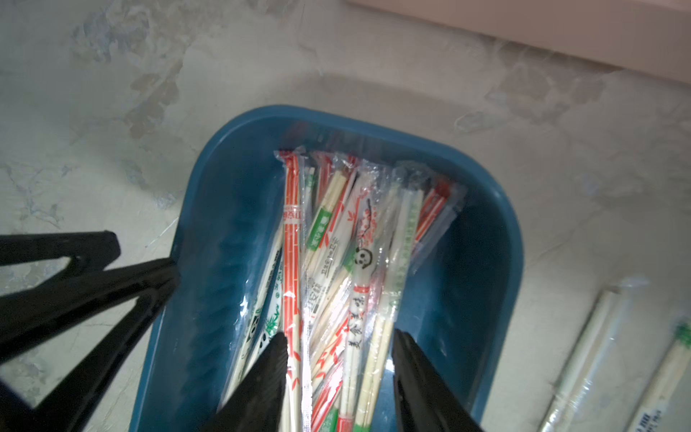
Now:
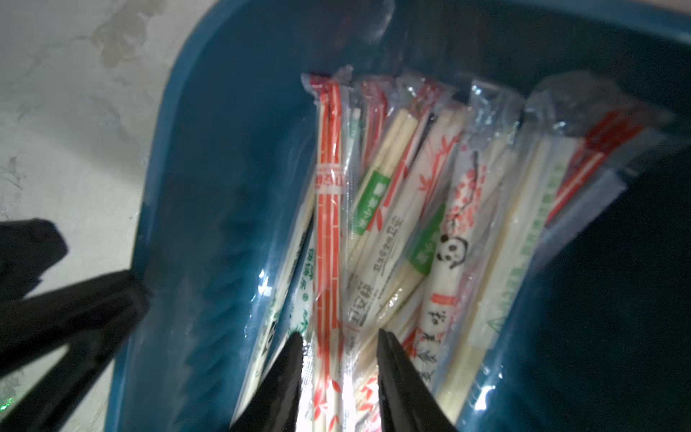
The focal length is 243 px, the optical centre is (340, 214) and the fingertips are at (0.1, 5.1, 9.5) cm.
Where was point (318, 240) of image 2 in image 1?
[285, 254]
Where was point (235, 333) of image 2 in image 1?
[227, 329]
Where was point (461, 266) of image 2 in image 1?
[369, 267]
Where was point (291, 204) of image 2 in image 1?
[269, 230]
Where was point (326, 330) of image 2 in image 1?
[290, 316]
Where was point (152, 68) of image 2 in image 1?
[167, 139]
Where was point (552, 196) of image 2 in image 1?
[415, 223]
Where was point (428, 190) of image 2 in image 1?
[354, 221]
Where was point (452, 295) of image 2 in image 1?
[366, 286]
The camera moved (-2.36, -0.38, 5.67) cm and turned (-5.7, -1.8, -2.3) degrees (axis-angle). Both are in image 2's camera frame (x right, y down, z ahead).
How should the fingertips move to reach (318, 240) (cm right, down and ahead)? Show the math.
Same point in image 1: (285, 254)
Lens distortion: small
Without the rotation = (285, 254) rotated by (5.7, 1.8, 2.3) degrees = (292, 227)
Parallax in x = 292 - 318 = -26 px
Pixels from centre = 292 - 340 = -48 px
Depth = (focal length * move right - pixels from centre * move ahead) / parallax = (243 * (-2.36) - (-48) * 5.67) / (-26) = (-573.48 - (-272.16)) / (-26) = -301.32 / (-26) = 11.6 cm
Right of the camera = (x - centre x) * depth / focal length = (318 - 340) * 11.6 / 243 = -1.1 cm
Down from the camera = (y - centre y) * depth / focal length = (240 - 214) * 11.6 / 243 = 1.2 cm
Offset = (right, down, depth) - fingertips = (-1.1, 1.2, 11.6) - (0.1, 5.1, 9.5) = (-1.2, -3.9, 2.1) cm
Between the fingers? no
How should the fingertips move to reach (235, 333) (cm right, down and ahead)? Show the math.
Same point in image 1: (227, 329)
Lens distortion: small
Without the rotation = (227, 329) rotated by (5.7, 1.8, 2.3) degrees = (237, 295)
Parallax in y = 295 - 333 = -38 px
Pixels from centre = 295 - 214 = 81 px
Depth = (focal length * move down - pixels from centre * move ahead) / parallax = (243 * (-0.38) - 81 * 5.67) / (-38) = (-92.34 - 459.27) / (-38) = -551.61 / (-38) = 14.5 cm
Right of the camera ~ -6.3 cm
Down from the camera ~ 6.6 cm
Offset = (right, down, depth) - fingertips = (-6.3, 6.6, 14.5) - (0.1, 5.1, 9.5) = (-6.4, 1.5, 5.0) cm
Between the fingers? no
